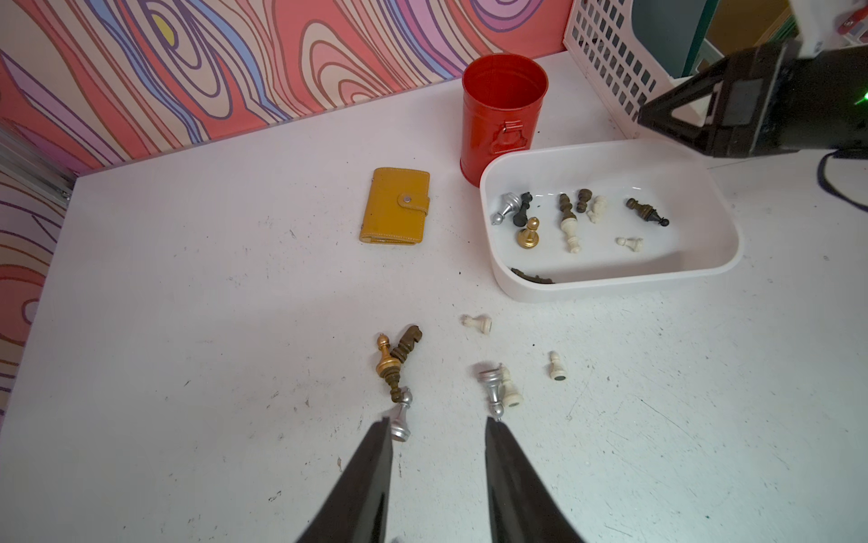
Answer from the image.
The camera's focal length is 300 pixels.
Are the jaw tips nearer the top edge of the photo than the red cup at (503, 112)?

no

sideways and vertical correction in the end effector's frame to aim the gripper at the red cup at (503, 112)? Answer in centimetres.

7.1 centimetres right, 7.9 centimetres up

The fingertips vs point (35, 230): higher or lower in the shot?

lower

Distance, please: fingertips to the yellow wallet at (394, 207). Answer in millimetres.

318 millimetres

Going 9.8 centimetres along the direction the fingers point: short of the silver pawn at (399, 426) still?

yes

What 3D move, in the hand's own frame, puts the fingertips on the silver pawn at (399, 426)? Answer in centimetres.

3.2 centimetres left, 15.8 centimetres down, 12.3 centimetres forward

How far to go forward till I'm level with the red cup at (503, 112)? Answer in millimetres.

286 millimetres

